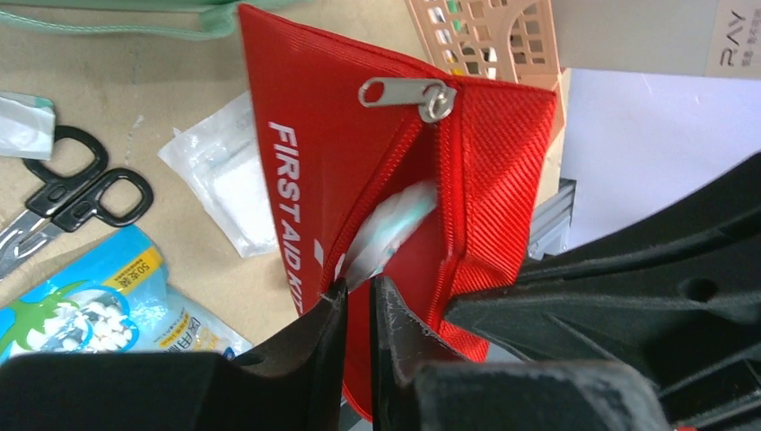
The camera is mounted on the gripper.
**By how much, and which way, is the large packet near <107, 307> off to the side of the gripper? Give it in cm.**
To line the gripper up with the large packet near <107, 307>, it needs to move 15.4 centimetres to the left.

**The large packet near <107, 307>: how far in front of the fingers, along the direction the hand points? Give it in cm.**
The approach-axis offset between the TCP and the large packet near <107, 307> is 3.0 centimetres.

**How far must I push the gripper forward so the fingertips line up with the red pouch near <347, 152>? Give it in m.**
The forward offset of the red pouch near <347, 152> from the gripper's fingertips along the gripper's axis is 0.017 metres.

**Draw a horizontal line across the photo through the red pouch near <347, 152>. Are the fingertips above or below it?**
The fingertips appear below the red pouch near <347, 152> in the photo.

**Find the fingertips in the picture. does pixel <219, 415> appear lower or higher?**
Pixel <219, 415> is lower in the picture.

